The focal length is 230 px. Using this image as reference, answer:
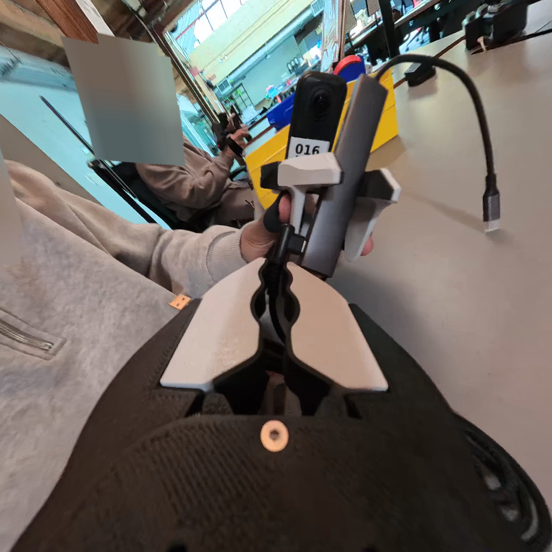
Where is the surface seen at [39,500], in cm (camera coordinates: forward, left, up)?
(14.0, 14.3, -13.5)

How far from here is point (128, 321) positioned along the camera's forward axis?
0.246m

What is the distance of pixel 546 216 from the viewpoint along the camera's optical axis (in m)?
0.180

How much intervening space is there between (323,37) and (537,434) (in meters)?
1.560

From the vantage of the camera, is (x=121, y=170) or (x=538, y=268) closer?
(x=538, y=268)

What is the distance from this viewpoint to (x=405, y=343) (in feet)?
0.566

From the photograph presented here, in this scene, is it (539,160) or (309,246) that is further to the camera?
(539,160)

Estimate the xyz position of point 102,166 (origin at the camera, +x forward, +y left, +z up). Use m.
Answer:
(0.780, 0.585, 0.368)

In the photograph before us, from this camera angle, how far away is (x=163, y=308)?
0.282 metres

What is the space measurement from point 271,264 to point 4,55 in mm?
5787

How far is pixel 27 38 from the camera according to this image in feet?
11.495

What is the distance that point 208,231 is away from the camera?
1.039 ft

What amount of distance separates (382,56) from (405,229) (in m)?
4.819

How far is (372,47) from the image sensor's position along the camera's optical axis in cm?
333.8

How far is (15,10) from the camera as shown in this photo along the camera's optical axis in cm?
296.8

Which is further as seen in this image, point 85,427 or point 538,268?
point 538,268

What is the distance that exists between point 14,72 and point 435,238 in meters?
5.410

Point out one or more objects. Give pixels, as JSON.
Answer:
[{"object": "black cable", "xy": [276, 286]}]
